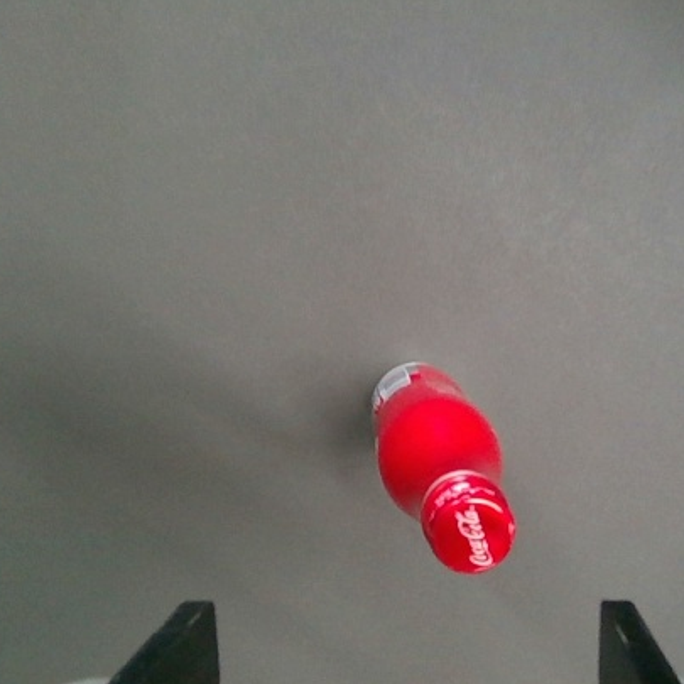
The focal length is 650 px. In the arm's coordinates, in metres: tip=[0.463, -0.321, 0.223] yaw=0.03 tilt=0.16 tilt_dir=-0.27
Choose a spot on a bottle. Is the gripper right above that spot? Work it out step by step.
Bottle: at (436, 443)
Spot straight below the gripper: (376, 478)
Error right in the image ≈ 0.021 m
Error up in the image ≈ 0.020 m
Image right, in the arm's axes = (cos(yaw), sin(yaw)) = (cos(0.03), sin(0.03)) = (1.000, 0.030)
Image up, in the arm's axes = (-sin(yaw), cos(yaw)) = (-0.030, 1.000)
Move = error right * image right + error up * image up = 0.021 * (1.000, 0.030) + 0.020 * (-0.030, 1.000) = (0.020, 0.021) m
Goal = tip + move = (0.463, -0.321) + (0.020, 0.021) = (0.483, -0.300) m
Length of the move = sqrt(0.020^2 + 0.021^2) = 0.029 m
Lined up (within 0.02 m)? 0.029 >= 0.02, so no
